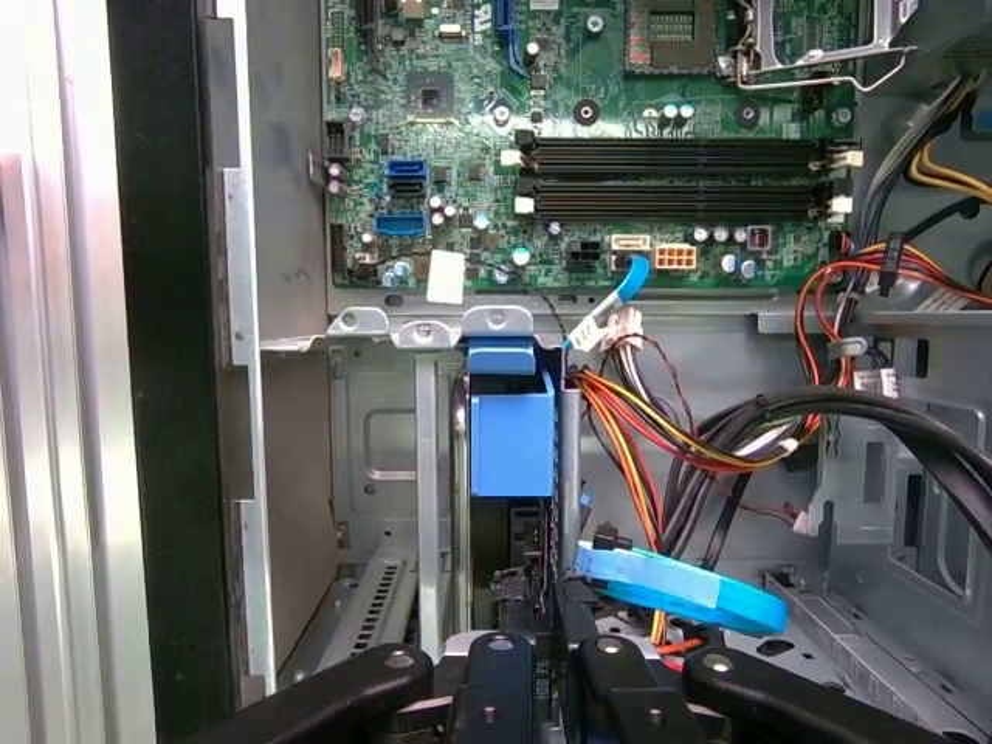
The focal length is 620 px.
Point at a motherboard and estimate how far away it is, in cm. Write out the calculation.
Pixel: (549, 140)
Edges: (326, 145), (853, 145)
Size in pixels = 853 - 326 = 527 px
Actual size: about 23.7 cm
Distance = focal length * actual size / size in pixels = 620 * 23.7 / 527 = 27.9 cm
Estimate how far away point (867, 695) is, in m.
0.22
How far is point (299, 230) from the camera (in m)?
0.25
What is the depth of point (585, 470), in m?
0.31
